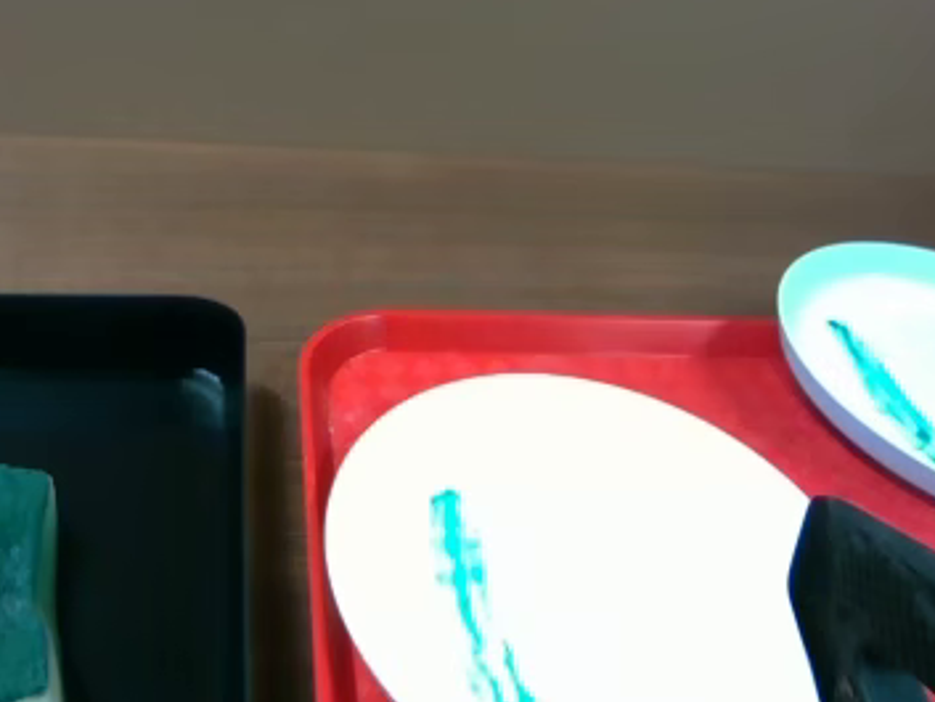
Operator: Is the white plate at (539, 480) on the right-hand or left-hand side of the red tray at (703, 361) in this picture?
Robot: left
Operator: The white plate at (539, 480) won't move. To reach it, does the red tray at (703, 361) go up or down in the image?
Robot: down
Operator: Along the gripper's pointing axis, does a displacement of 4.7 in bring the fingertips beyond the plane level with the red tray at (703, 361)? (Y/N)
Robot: N
